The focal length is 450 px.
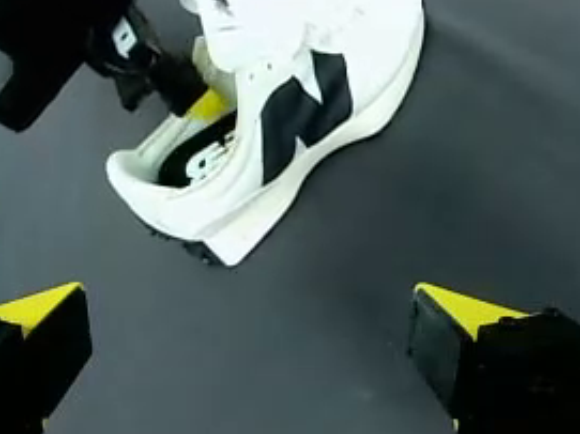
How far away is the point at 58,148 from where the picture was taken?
1.678 feet

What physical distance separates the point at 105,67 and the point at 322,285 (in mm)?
206

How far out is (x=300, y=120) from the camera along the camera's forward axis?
304 millimetres

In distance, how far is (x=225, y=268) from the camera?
359 millimetres

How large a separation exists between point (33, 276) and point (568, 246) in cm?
50.6

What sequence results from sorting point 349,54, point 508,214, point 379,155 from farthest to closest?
point 379,155, point 349,54, point 508,214

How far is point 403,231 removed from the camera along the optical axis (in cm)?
31.1

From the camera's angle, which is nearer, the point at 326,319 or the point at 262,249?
the point at 326,319

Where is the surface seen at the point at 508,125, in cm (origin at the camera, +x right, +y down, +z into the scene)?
(16.2, -6.0, 30.1)

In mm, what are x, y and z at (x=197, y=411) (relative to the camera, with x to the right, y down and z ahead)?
(-66, 154, 324)

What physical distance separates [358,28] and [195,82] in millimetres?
130

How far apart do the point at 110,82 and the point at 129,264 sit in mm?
253

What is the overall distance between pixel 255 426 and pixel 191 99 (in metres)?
0.233

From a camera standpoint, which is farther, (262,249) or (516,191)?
(262,249)

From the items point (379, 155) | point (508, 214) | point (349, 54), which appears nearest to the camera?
point (508, 214)

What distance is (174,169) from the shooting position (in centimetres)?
33.3

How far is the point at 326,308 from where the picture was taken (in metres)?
0.315

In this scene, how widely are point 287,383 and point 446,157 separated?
0.196m

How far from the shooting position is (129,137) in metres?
0.459

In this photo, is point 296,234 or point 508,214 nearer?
point 508,214

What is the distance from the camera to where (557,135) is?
0.282 metres

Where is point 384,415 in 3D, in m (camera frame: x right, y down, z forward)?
(0.062, 0.133, 0.274)

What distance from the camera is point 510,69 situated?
0.312 metres
